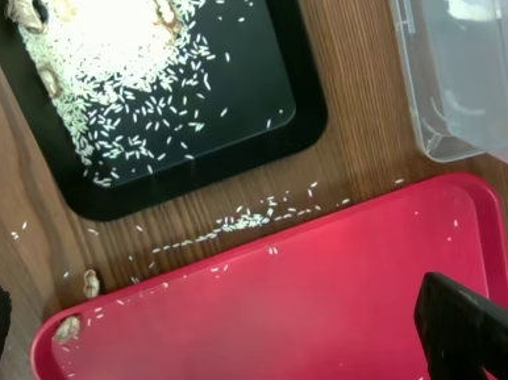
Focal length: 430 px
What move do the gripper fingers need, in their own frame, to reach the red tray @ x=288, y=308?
right 7cm; down 22cm; forward 20cm

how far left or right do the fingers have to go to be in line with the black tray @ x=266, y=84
right 4cm

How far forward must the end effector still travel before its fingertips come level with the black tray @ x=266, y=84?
24cm

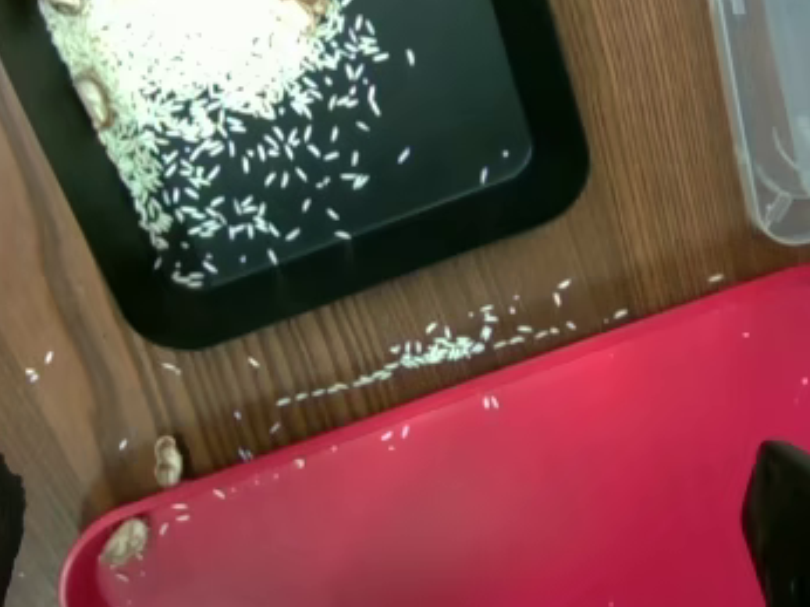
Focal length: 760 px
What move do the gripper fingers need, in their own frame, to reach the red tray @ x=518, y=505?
right 7cm; down 22cm; forward 20cm

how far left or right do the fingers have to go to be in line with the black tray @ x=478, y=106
right 4cm

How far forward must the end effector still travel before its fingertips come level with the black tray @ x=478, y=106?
24cm

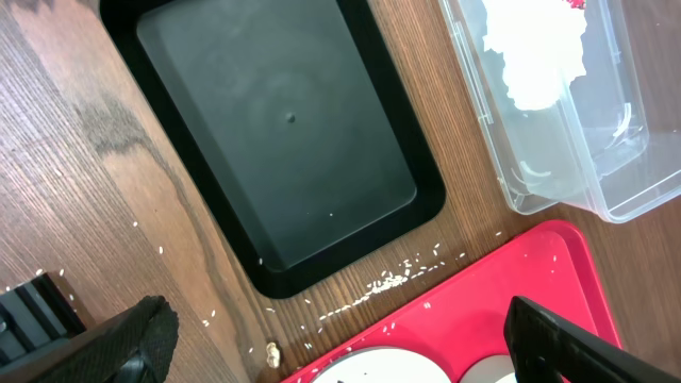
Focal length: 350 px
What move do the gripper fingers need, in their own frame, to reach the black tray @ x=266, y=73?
left 7cm; up 3cm; forward 25cm

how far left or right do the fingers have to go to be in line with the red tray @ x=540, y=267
right 23cm

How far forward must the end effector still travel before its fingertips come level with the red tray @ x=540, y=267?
24cm

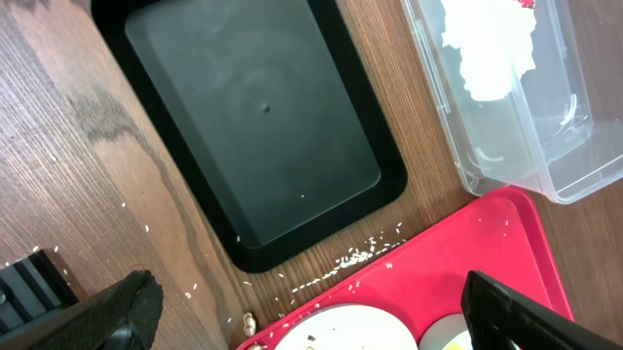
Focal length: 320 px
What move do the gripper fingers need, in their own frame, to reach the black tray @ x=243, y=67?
left 7cm; up 3cm; forward 25cm

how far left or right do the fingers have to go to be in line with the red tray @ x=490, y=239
right 22cm

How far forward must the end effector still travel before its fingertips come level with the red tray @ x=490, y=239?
24cm

